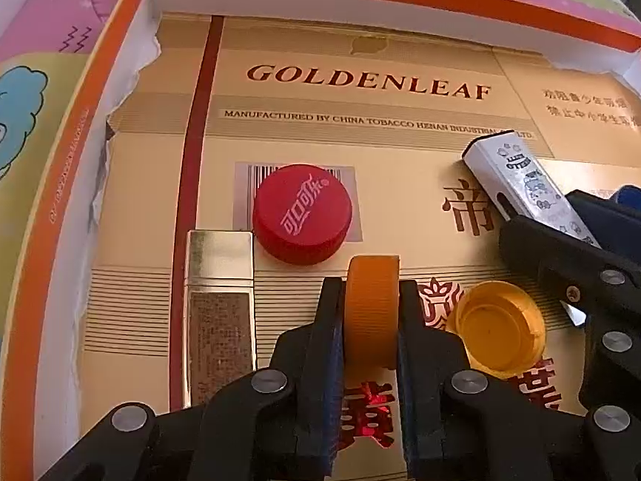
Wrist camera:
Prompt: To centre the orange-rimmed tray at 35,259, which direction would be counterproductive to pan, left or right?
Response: right

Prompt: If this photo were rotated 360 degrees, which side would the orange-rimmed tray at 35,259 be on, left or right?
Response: left

